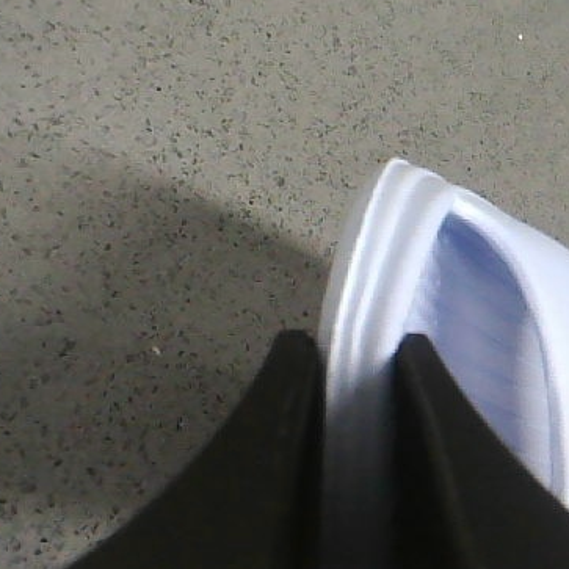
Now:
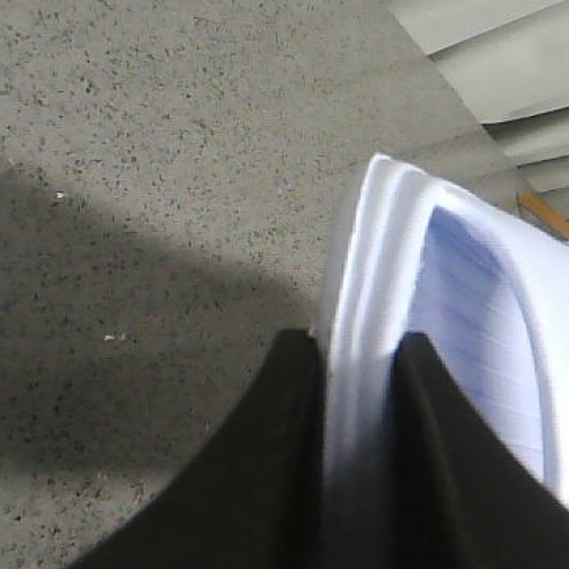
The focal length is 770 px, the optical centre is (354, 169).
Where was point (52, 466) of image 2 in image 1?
hidden
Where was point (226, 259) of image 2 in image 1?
hidden
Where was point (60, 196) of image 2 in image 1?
hidden
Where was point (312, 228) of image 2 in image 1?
out of view
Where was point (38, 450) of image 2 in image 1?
hidden
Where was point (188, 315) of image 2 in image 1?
hidden
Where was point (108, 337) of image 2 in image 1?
hidden
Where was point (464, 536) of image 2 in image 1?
on the gripper
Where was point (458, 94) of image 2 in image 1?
out of view
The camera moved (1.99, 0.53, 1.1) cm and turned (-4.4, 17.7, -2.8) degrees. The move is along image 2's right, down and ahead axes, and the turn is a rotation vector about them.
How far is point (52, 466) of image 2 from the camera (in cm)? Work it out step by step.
In image 1: hidden, so can't triangulate
Depth ≈ 27.2 cm
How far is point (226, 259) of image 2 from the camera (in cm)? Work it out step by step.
In image 1: hidden, so can't triangulate
Depth ≈ 38.9 cm
